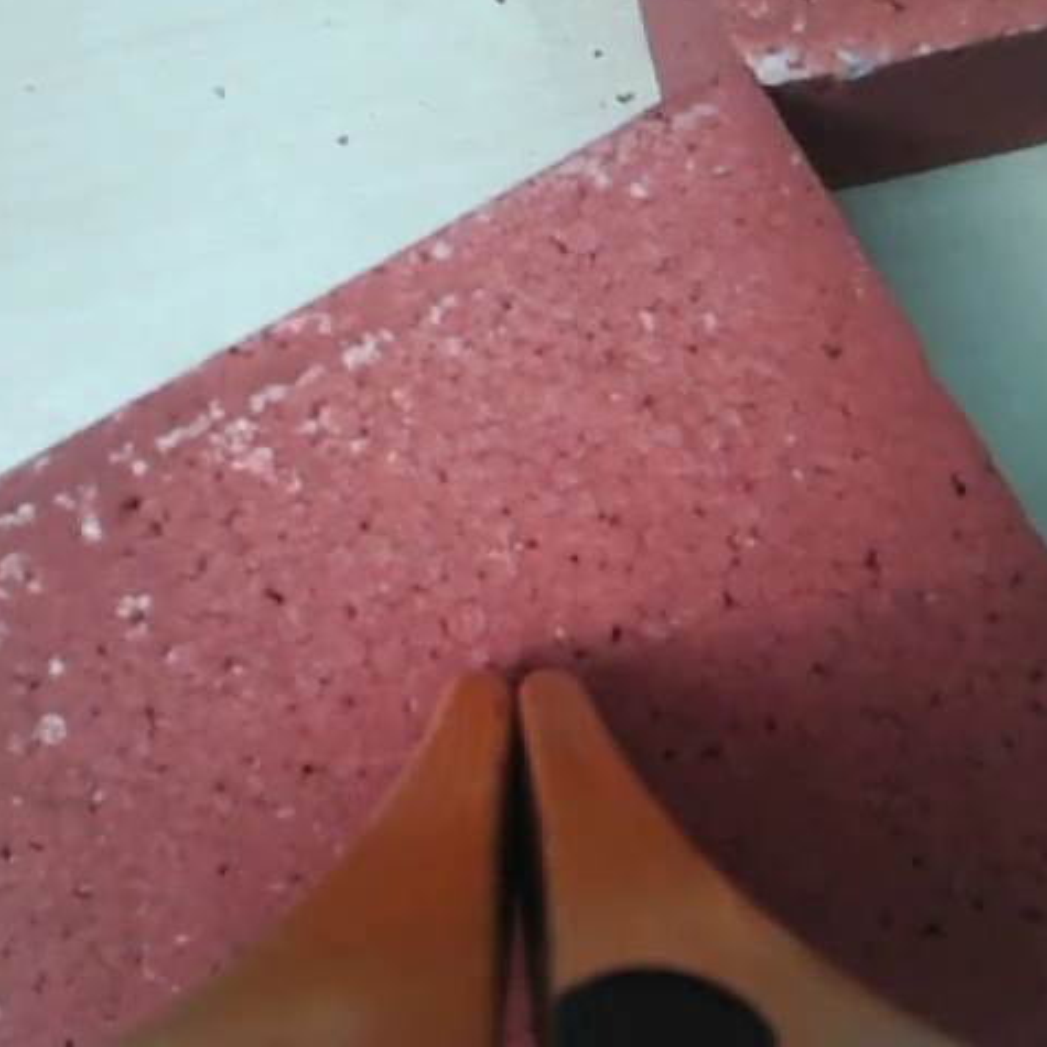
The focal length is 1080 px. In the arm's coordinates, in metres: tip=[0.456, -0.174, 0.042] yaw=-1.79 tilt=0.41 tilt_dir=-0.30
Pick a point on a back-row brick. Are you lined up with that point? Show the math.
Back-row brick: at (904, 56)
Going straight down, the gripper lands at: (518, 753)
Error right in the picture ≈ 0.048 m
Error up in the picture ≈ 0.084 m
Picture right, in the arm's axes = (cos(yaw), sin(yaw)) = (cos(-1.79), sin(-1.79)) = (-0.217, -0.976)
Picture up, in the arm's axes = (-sin(yaw), cos(yaw)) = (0.976, -0.217)
Move = error right × picture right + error up × picture up = 0.048 × (-0.217, -0.976) + 0.084 × (0.976, -0.217) = (0.072, -0.065) m
Target = tip + move = (0.456, -0.174) + (0.072, -0.065) = (0.528, -0.239) m
Length of the move = √(0.072² + (-0.065)²) = 0.097 m
Lined up (within 0.02 m)? 0.097 ≥ 0.02, so no
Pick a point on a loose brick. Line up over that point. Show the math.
Loose brick: at (466, 430)
Going straight down, the gripper lands at: (518, 753)
Error right in the picture ≈ -0.006 m
Error up in the picture ≈ 0.037 m
Picture right, in the arm's axes = (cos(yaw), sin(yaw)) = (cos(-1.79), sin(-1.79)) = (-0.217, -0.976)
Picture up, in the arm's axes = (-sin(yaw), cos(yaw)) = (0.976, -0.217)
Move = error right × picture right + error up × picture up = -0.006 × (-0.217, -0.976) + 0.037 × (0.976, -0.217) = (0.037, -0.002) m
Target = tip + move = (0.456, -0.174) + (0.037, -0.002) = (0.493, -0.176) m
Length of the move = √(0.037² + (-0.002)²) = 0.037 m
Lined up to begin with (within 0.02 m)? 0.037 ≥ 0.02, so no
